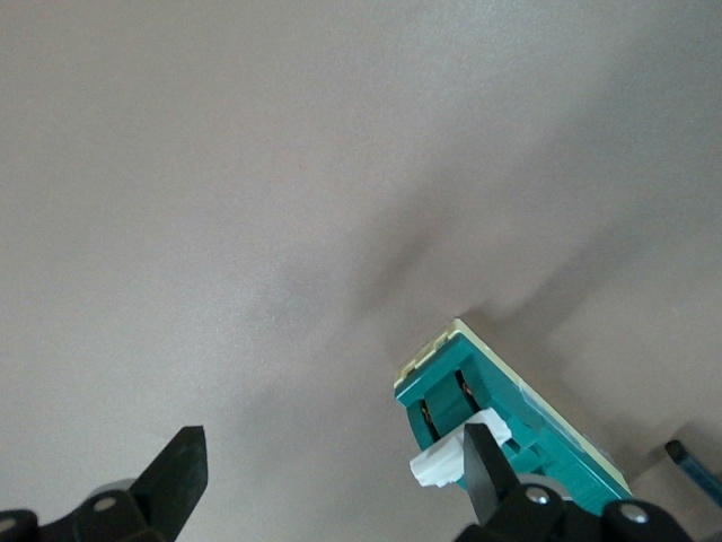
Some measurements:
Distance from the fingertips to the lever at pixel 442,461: 42 millimeters.
